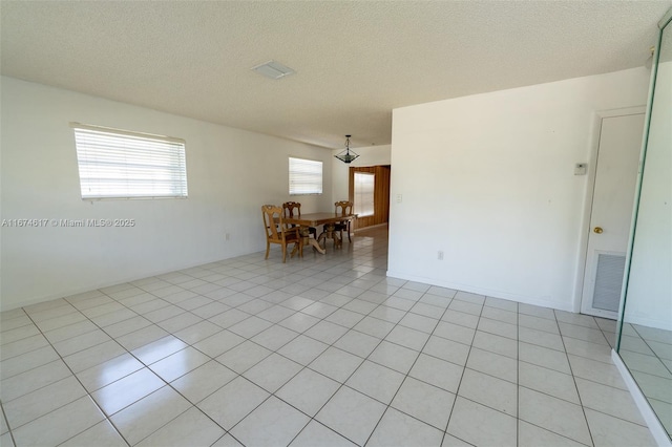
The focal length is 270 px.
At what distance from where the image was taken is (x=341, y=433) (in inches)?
55.6

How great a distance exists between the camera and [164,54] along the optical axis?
2.17 m

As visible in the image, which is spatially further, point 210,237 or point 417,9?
point 210,237

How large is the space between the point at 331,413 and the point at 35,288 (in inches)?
141

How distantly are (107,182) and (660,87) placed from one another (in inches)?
216

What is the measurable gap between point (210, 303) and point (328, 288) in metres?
1.40

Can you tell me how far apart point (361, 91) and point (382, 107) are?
0.67m

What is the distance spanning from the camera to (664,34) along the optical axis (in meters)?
1.81

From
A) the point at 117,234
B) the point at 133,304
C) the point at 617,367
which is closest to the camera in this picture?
the point at 617,367

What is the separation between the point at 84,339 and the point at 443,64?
12.8 feet

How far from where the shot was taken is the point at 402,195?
369 centimetres

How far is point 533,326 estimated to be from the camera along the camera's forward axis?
8.24 ft

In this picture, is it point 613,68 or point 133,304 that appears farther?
point 133,304

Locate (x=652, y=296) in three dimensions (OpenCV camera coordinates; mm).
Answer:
(2790, 643, 2348)

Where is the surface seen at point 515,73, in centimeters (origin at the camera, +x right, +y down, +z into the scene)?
(168, -140, 250)

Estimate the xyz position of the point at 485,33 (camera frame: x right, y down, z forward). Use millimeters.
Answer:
(1041, -1326, 1854)

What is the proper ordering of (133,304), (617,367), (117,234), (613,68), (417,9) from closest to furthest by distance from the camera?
(417,9)
(617,367)
(613,68)
(133,304)
(117,234)

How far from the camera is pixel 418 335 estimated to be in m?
2.36

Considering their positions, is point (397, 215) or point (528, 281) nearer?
point (528, 281)

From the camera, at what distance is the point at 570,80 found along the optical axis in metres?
2.61

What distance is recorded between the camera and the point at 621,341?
202 centimetres

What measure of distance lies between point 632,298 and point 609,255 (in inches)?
18.0

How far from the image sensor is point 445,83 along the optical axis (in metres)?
2.72
